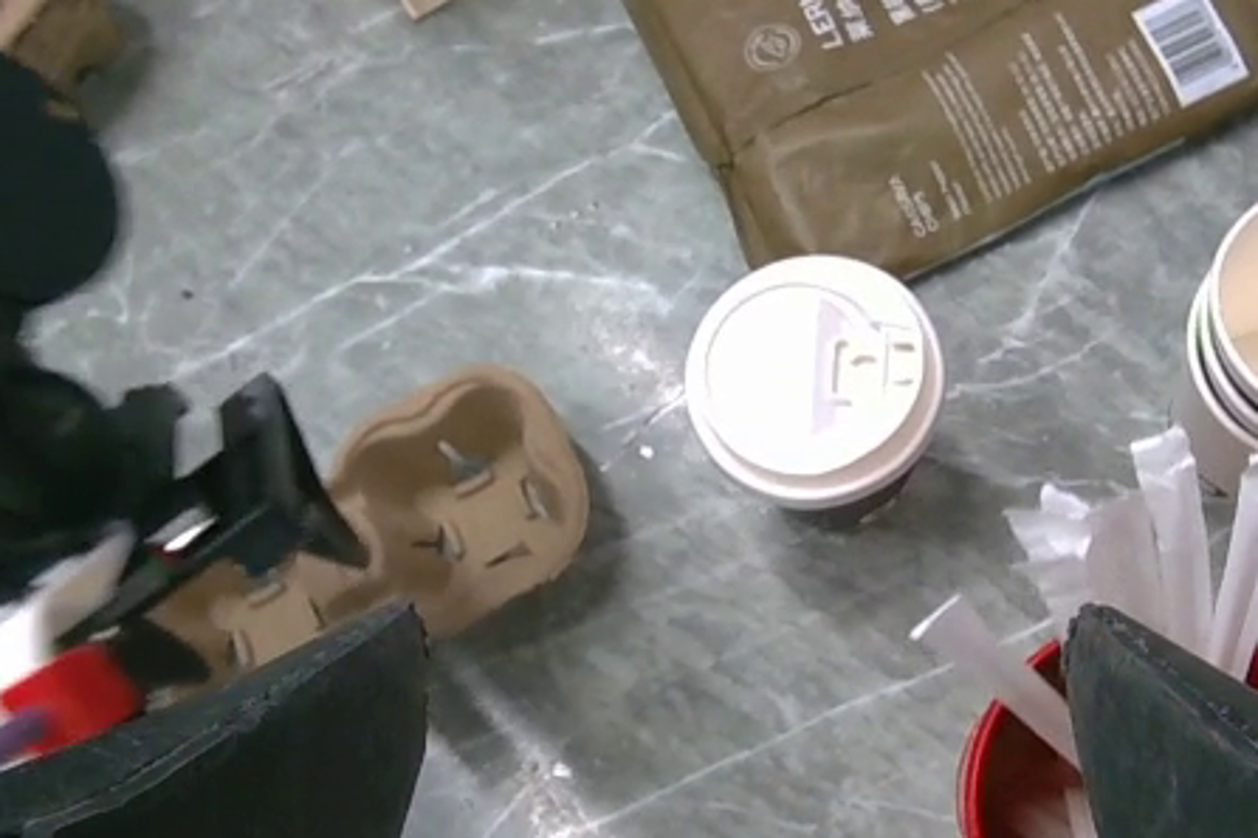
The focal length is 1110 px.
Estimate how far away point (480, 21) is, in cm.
57.1
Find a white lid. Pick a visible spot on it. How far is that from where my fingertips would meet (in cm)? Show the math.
Where the fingertips would meet: at (746, 629), depth ≈ 14.9 cm
White lid: at (810, 376), depth ≈ 37.3 cm
Ahead = object depth − fingertip depth = 37.3 − 14.9 = 22.4 cm
Right of the fingertips ≈ 1.4 cm
Down from the fingertips ≈ -5.7 cm
Total distance = √(ahead² + right² + down²) = √(22.4² + 1.4² + (-5.7)²) = 23.2 cm
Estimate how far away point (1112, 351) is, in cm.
48.2
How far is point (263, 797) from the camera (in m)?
0.10
